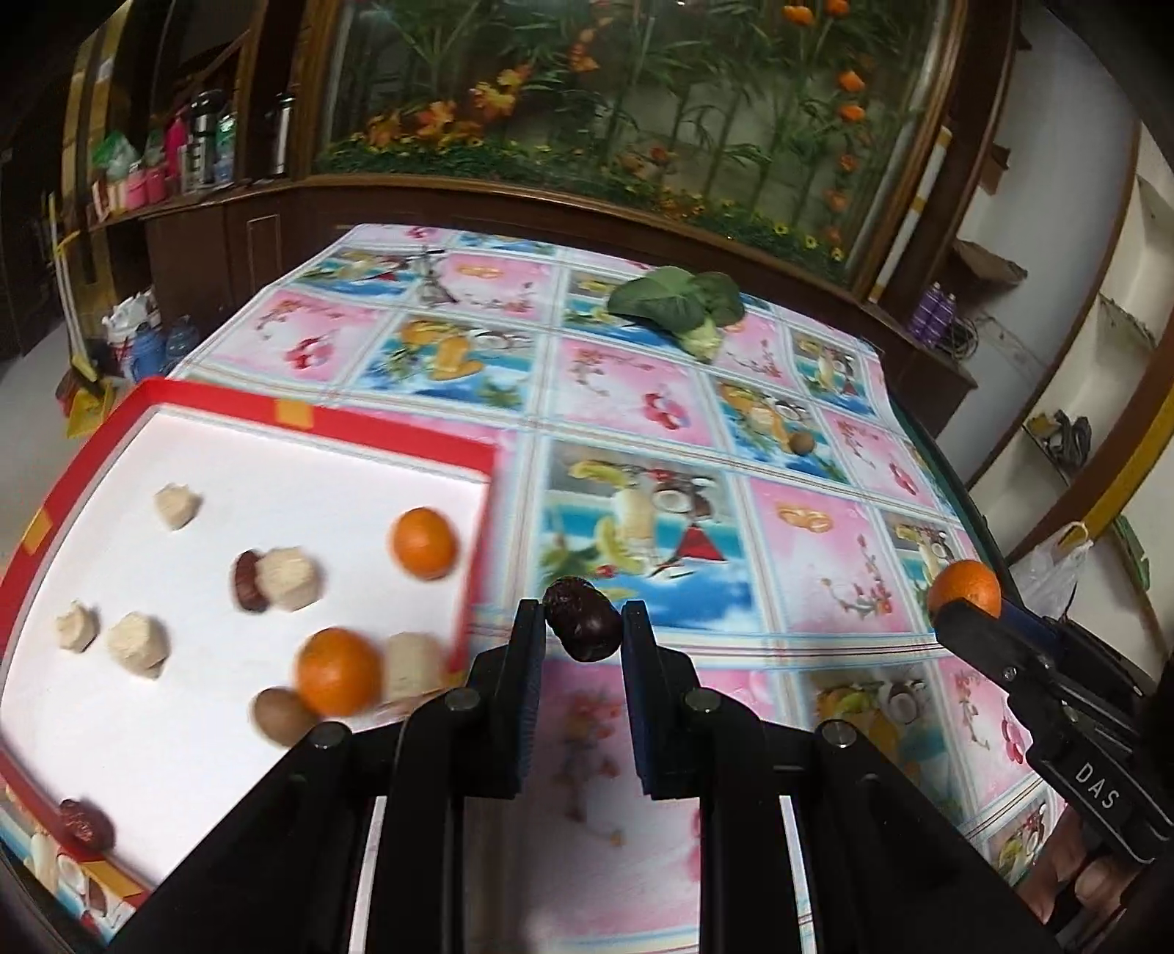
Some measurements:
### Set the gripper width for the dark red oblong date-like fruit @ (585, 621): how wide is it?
0.017m

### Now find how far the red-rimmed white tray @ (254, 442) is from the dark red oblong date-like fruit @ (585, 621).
0.218m

